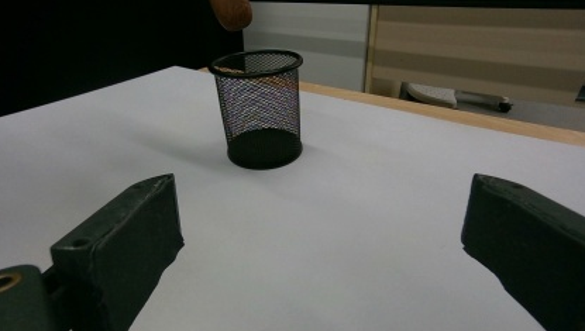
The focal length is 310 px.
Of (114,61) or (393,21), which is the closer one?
(114,61)

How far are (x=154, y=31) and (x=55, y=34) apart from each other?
1.235ft

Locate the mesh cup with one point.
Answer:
(260, 111)

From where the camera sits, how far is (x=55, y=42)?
0.958 m

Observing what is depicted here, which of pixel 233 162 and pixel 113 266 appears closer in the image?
pixel 113 266

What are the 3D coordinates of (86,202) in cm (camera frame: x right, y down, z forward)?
(-18.7, 3.3, 27.6)

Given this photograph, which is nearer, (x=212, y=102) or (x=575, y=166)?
(x=575, y=166)

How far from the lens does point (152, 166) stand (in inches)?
12.70

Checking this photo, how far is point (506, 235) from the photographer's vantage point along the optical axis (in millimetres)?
76

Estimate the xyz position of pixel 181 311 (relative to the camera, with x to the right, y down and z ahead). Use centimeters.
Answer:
(-6.7, 8.8, 18.3)

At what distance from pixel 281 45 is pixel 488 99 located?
131.2cm

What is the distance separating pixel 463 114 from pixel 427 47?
1.018 metres

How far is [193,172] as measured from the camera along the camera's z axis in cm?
31.1

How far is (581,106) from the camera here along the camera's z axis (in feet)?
3.695

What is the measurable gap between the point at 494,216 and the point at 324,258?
0.148m

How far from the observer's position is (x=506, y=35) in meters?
1.137

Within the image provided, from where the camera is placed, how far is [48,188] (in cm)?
29.8

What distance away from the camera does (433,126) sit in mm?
381
